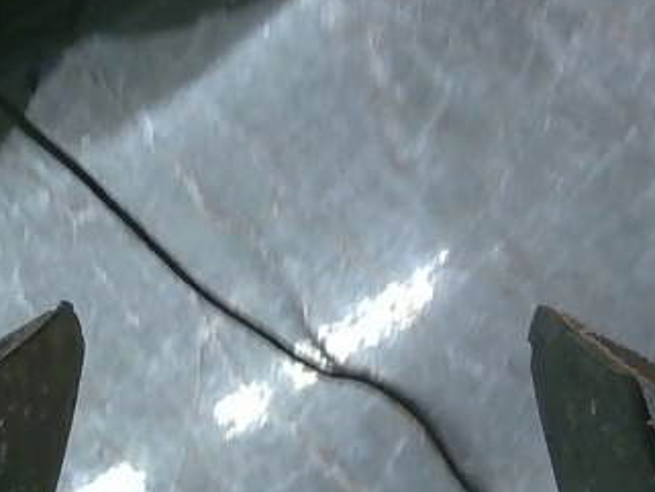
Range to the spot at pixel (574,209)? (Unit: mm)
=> The spot at pixel (574,209) sits 273 millimeters from the camera.
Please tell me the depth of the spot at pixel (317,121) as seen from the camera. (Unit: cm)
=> The camera is separated from the spot at pixel (317,121) by 28.9 centimeters.
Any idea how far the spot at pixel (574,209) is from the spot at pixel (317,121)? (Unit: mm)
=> From the spot at pixel (574,209) to the spot at pixel (317,121) it is 95 millimeters.
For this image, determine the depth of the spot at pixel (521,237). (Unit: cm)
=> The camera is separated from the spot at pixel (521,237) by 27.9 centimeters.
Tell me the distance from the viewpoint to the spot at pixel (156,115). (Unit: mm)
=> The spot at pixel (156,115) lies at roughly 303 millimeters from the camera.
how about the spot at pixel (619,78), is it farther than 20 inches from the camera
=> no
